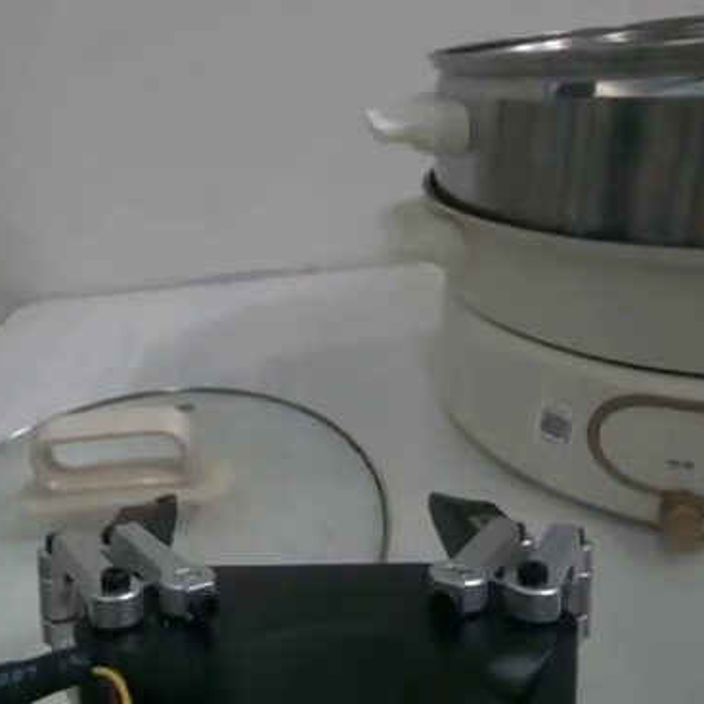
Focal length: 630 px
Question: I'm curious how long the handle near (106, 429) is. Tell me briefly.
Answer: I'd put the handle near (106, 429) at 8.8cm.

